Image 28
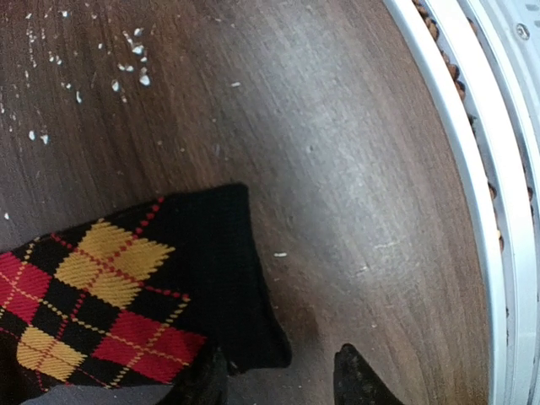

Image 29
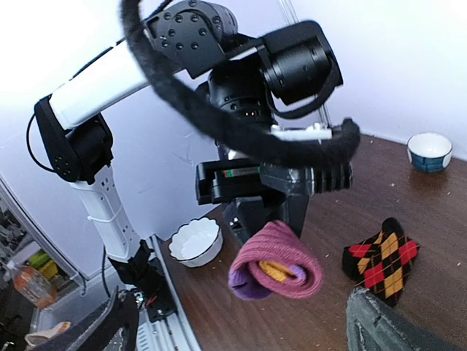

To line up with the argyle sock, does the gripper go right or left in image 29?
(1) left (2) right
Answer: (2) right
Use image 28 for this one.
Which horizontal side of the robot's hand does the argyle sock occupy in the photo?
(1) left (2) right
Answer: (1) left
